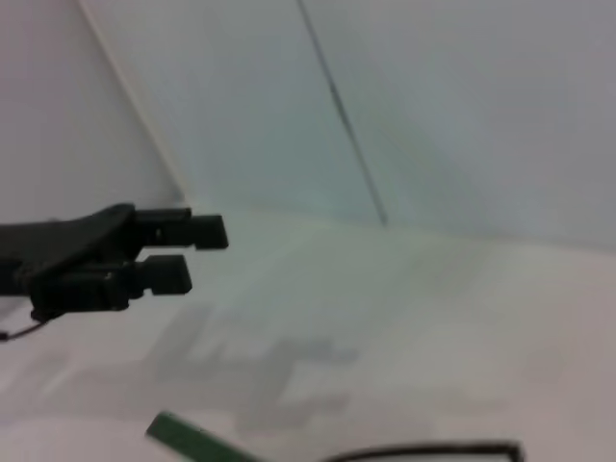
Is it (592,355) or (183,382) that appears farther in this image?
(183,382)

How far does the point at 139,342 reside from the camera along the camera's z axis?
0.567 meters

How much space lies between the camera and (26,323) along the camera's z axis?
2.291ft

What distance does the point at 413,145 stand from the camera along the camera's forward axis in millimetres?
478

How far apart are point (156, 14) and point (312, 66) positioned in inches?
9.14

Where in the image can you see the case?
(188, 439)

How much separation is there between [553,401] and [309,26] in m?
0.339

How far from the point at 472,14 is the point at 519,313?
206mm

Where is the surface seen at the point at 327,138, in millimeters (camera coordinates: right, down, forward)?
(13, -91, 558)

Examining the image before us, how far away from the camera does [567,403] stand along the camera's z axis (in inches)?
13.43

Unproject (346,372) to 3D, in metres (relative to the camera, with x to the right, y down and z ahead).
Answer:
(0.023, 0.103, 0.426)

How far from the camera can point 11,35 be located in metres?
0.696

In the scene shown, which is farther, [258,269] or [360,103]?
[258,269]

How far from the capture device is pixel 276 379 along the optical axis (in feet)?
1.468

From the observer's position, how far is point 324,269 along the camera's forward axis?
1.814ft

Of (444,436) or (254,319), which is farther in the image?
(254,319)

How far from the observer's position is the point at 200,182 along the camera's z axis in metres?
0.812

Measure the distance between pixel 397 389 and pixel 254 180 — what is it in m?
0.375
